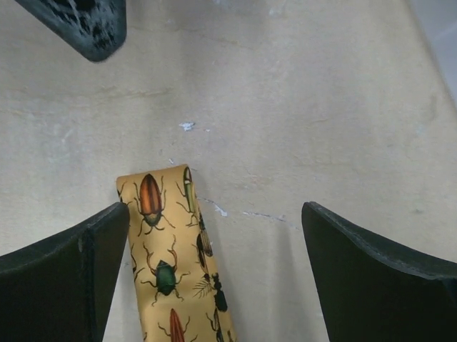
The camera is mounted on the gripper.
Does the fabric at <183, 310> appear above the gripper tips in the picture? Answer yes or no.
No
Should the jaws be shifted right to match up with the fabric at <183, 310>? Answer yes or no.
No
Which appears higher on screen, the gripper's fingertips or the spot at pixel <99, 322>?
The gripper's fingertips
